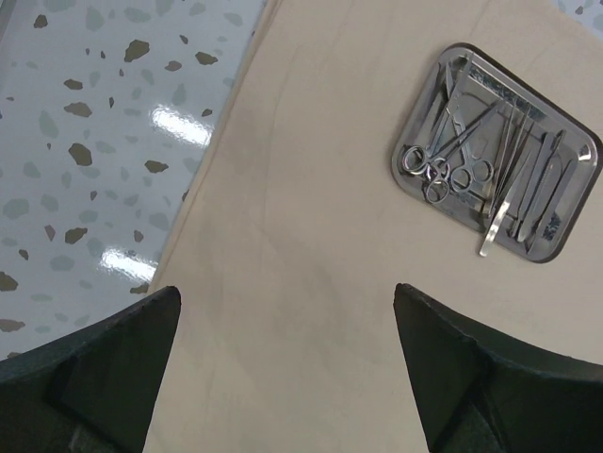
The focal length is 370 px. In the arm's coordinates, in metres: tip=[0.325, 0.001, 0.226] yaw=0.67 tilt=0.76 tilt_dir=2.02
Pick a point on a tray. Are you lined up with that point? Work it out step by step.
Tray: at (491, 84)
Where the gripper would land, going straight down: (250, 232)
Gap right in the picture ≈ 0.255 m
Gap up in the picture ≈ 0.155 m
Picture right, in the arm's axes = (cos(yaw), sin(yaw)) = (cos(0.67), sin(0.67)) = (0.784, 0.621)
Picture up, in the arm's axes = (-sin(yaw), cos(yaw)) = (-0.621, 0.784)
Move = gap right × picture right + gap up × picture up = 0.255 × (0.784, 0.621) + 0.155 × (-0.621, 0.784) = (0.104, 0.280) m
Target = tip + move = (0.325, 0.001) + (0.104, 0.280) = (0.429, 0.281) m
Distance to move = √(0.104² + 0.280²) = 0.299 m
Lined up (within 0.02 m)? 0.299 ≥ 0.02, so no
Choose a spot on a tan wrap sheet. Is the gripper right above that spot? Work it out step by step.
Tan wrap sheet: at (296, 236)
Where the gripper would land, going straight down: (250, 232)
Gap right in the picture ≈ 0.045 m
Gap up in the picture ≈ -0.005 m
Picture right, in the arm's axes = (cos(yaw), sin(yaw)) = (cos(0.67), sin(0.67)) = (0.784, 0.621)
Picture up, in the arm's axes = (-sin(yaw), cos(yaw)) = (-0.621, 0.784)
Move = gap right × picture right + gap up × picture up = 0.045 × (0.784, 0.621) + (-0.005) × (-0.621, 0.784) = (0.038, 0.024) m
Target = tip + move = (0.325, 0.001) + (0.038, 0.024) = (0.363, 0.025) m
Distance to move = √(0.038² + 0.024²) = 0.045 m
Lined up (within 0.02 m)? 0.045 ≥ 0.02, so no
